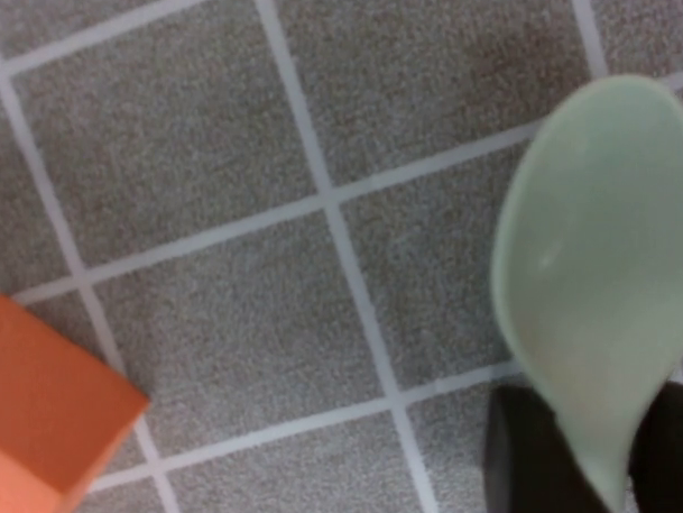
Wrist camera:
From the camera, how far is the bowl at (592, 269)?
It's about 4.6 in away.

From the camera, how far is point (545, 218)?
It's about 4.6 in away.

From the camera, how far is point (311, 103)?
It's about 5.1 in away.

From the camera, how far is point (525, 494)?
It's about 3.1 in away.

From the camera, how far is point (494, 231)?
It's about 5.1 in away.

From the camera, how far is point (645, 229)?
It's about 4.5 in away.

